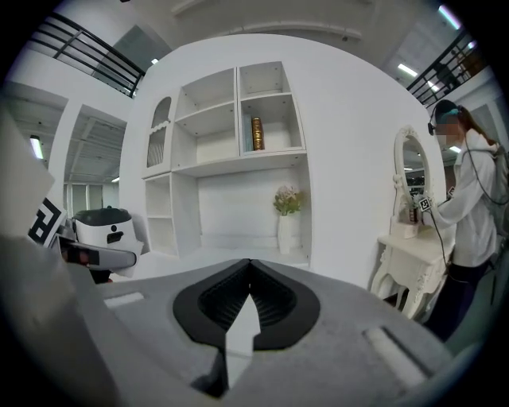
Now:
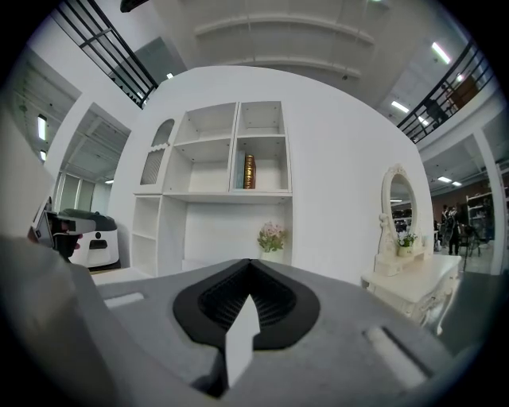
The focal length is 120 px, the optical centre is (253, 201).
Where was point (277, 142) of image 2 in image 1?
[283, 102]
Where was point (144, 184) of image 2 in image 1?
[150, 166]
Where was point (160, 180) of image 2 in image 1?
[166, 158]
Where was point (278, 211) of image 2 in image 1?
[292, 174]
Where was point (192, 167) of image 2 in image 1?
[197, 141]
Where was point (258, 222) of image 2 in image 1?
[272, 186]
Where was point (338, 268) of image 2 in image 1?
[355, 229]
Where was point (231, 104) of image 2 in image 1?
[229, 70]
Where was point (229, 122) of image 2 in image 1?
[229, 89]
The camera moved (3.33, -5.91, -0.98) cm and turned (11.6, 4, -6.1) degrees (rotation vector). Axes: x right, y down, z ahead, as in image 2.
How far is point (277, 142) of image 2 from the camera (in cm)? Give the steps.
In image 1: (283, 102)
Lens distortion: too large to triangulate
Depth by eye ≈ 62.2 cm
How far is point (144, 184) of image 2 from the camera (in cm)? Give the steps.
In image 1: (150, 166)
Lens distortion: too large to triangulate
Depth by eye ≈ 61.0 cm
